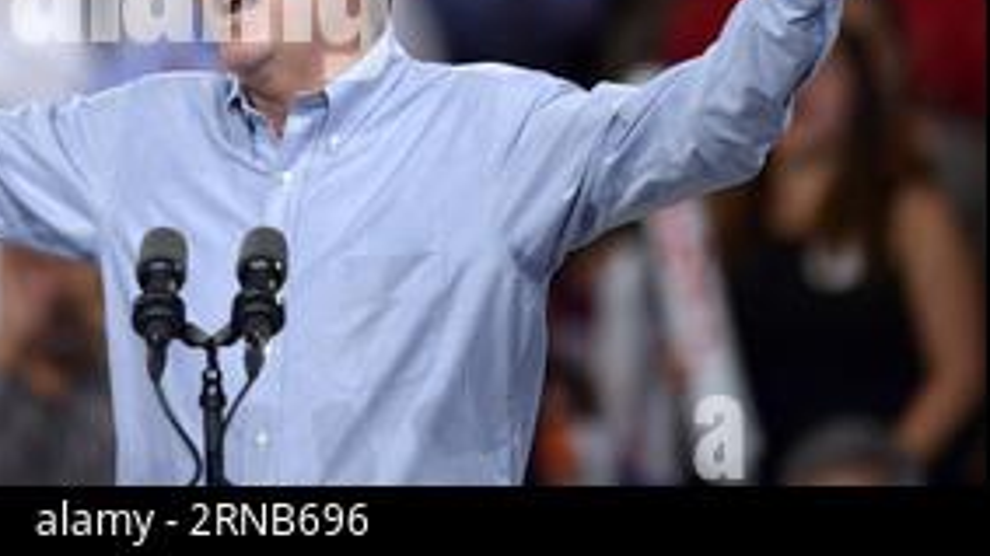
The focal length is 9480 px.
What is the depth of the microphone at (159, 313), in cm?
933.6
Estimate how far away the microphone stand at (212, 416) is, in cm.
937.5
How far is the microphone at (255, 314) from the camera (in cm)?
932.8
